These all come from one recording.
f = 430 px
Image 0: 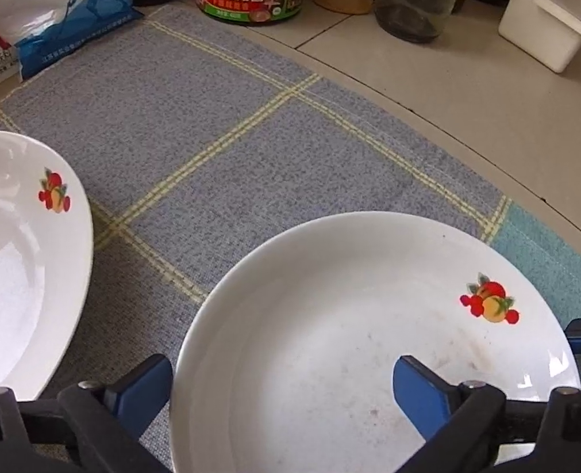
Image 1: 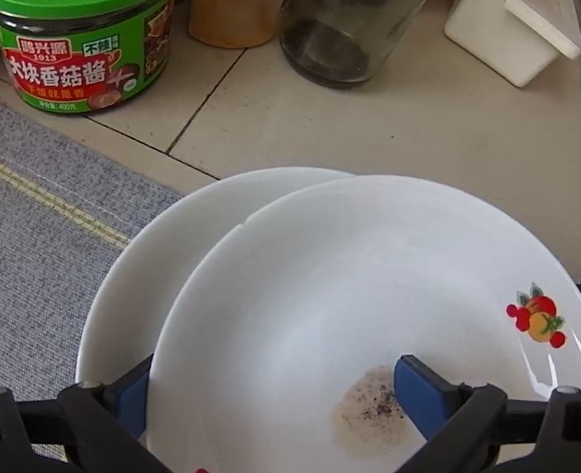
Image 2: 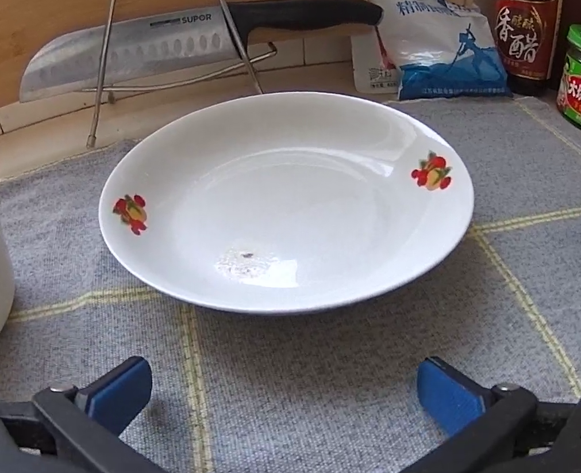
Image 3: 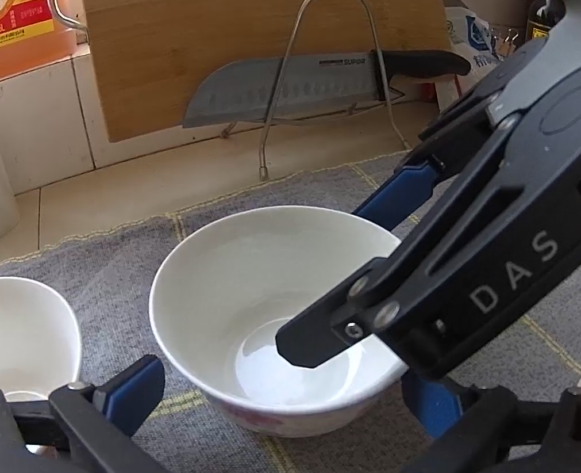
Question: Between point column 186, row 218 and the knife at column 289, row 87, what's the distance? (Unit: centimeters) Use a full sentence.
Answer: distance from point column 186, row 218 to the knife at column 289, row 87 is roughly 13.5 cm

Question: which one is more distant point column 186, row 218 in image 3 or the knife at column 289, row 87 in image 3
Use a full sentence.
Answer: Ranking point column 186, row 218 in image 3 and the knife at column 289, row 87 in image 3 by depth, the farther comes out as the knife at column 289, row 87 in image 3.

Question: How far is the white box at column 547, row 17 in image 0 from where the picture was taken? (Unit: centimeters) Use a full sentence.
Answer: The white box at column 547, row 17 in image 0 is at a depth of 34.1 cm.

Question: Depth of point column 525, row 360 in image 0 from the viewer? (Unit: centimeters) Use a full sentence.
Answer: Point column 525, row 360 in image 0 appears at a camera distance of 18.1 cm.

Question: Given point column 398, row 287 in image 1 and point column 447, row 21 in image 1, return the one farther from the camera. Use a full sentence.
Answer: Comparing point column 398, row 287 in image 1 with point column 447, row 21 in image 1, the object at greater depth is point column 447, row 21 in image 1.

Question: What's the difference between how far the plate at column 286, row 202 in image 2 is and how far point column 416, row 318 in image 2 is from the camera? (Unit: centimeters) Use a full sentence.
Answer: The plate at column 286, row 202 in image 2 sits deeper in the scene than point column 416, row 318 in image 2, by 6.0 cm.

